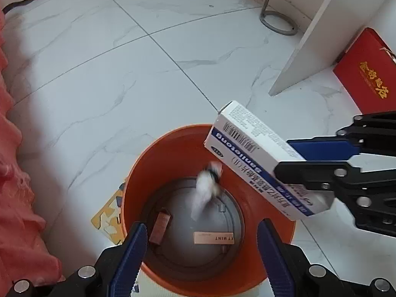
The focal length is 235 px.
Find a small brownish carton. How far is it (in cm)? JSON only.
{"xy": [160, 225], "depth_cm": 48.9}
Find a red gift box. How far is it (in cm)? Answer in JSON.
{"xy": [375, 72], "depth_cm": 70.5}
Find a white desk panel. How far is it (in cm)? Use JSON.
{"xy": [328, 16], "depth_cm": 46.1}
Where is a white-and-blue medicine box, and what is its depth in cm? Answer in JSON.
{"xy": [255, 157], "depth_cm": 17.3}
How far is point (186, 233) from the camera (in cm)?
50.1
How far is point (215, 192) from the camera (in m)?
0.53
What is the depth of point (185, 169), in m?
0.50
